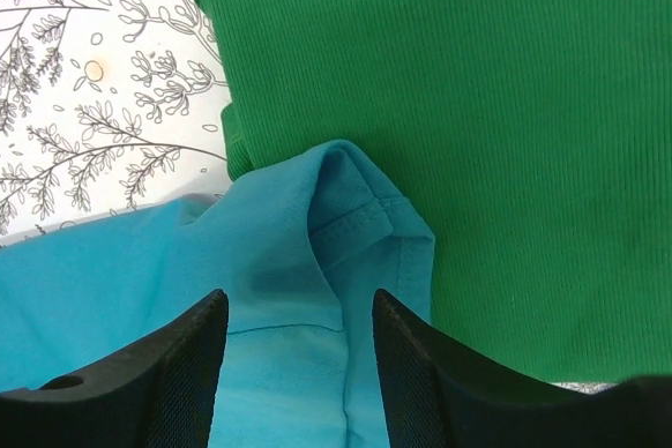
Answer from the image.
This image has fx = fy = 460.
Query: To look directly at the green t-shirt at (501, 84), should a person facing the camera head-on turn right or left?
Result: left
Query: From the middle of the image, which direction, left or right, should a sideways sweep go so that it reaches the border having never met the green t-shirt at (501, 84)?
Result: left
